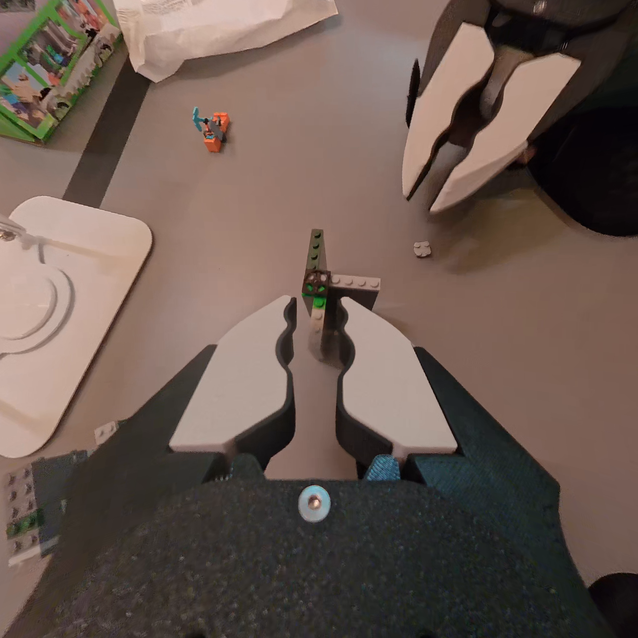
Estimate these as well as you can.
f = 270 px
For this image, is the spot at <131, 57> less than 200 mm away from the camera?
No
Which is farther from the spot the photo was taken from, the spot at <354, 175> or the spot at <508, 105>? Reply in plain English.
That would be the spot at <354, 175>.
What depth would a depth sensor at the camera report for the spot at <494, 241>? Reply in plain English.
The spot at <494, 241> sits about 237 mm away.
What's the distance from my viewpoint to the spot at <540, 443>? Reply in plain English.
Roughly 193 mm from the viewpoint.
